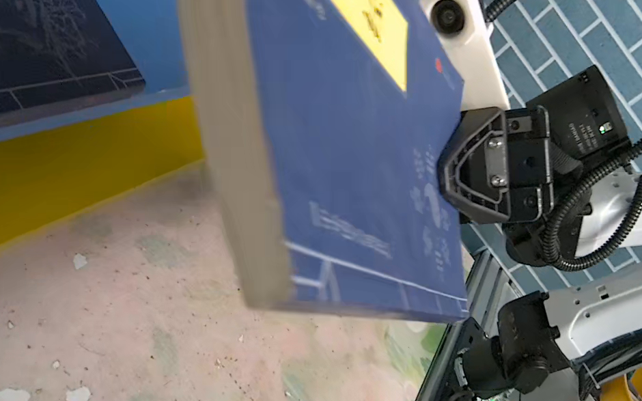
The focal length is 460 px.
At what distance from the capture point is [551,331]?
1.532 feet

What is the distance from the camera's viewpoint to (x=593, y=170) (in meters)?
0.301

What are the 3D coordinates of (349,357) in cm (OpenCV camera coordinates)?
(3.4, 15.7, 49.2)

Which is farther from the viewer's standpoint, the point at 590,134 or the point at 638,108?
the point at 638,108

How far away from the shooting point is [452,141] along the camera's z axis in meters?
0.236

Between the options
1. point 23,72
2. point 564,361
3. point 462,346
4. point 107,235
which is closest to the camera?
point 23,72

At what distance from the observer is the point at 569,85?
0.304m

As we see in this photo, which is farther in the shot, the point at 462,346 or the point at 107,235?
the point at 462,346

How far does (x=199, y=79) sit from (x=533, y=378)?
1.728 ft

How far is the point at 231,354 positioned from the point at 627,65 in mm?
662

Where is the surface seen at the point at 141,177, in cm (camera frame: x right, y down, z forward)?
(-15.5, -1.8, 44.8)

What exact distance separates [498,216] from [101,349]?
0.287 m

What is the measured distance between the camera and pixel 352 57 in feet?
0.426

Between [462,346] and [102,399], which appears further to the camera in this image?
[462,346]

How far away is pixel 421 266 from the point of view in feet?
0.566

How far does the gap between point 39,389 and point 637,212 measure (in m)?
0.434

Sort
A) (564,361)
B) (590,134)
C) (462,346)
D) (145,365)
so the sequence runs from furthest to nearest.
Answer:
(462,346) → (564,361) → (145,365) → (590,134)

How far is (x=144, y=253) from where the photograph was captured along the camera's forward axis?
1.363ft

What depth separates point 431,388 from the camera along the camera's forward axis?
21.28 inches

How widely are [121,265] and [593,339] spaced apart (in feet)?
1.481

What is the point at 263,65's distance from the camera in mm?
86

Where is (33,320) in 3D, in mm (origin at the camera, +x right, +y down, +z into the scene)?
(-185, 74, 343)

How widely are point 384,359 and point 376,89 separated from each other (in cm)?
42.9
